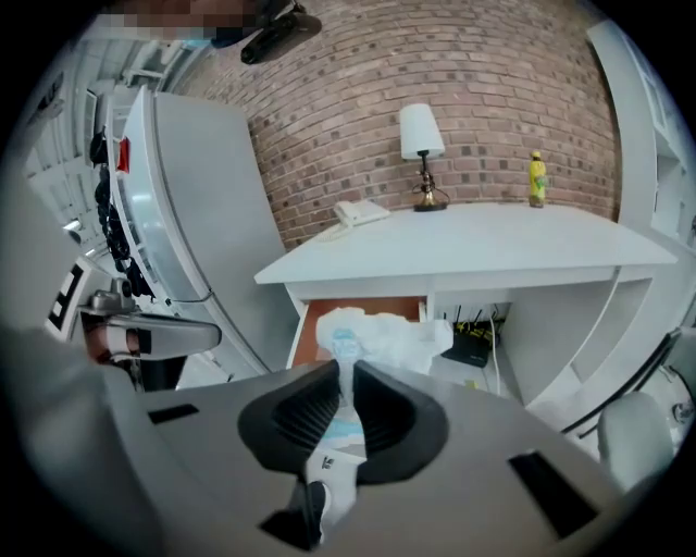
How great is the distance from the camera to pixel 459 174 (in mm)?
565

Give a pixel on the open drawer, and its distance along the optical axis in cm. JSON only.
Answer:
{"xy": [309, 341], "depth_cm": 40.5}

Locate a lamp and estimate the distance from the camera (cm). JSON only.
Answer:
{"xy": [421, 136], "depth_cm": 41.1}

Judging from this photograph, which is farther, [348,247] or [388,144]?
[388,144]

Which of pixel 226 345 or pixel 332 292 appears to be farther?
pixel 226 345

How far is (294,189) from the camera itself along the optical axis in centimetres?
78.1

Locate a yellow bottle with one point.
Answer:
[535, 180]

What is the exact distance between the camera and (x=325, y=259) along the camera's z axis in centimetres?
31.7

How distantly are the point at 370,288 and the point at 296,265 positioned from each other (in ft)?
0.516

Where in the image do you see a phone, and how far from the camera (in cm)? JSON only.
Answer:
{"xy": [359, 212], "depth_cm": 54.4}

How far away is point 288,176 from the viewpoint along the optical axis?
750 mm

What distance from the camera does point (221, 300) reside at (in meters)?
0.520

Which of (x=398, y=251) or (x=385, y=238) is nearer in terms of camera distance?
(x=398, y=251)

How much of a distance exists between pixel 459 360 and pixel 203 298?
1199 millimetres

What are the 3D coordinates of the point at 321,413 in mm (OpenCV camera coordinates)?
(-19, 80, 77)

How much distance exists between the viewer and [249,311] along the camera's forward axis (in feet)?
2.118

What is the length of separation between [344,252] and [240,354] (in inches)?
25.28

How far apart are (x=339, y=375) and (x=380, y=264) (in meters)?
0.176

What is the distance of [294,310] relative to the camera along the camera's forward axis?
0.947m

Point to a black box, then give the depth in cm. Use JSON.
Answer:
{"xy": [473, 341], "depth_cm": 78.6}

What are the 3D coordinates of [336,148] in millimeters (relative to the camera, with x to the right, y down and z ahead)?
(-79, -597, 636)

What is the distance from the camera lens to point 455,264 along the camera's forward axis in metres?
0.200
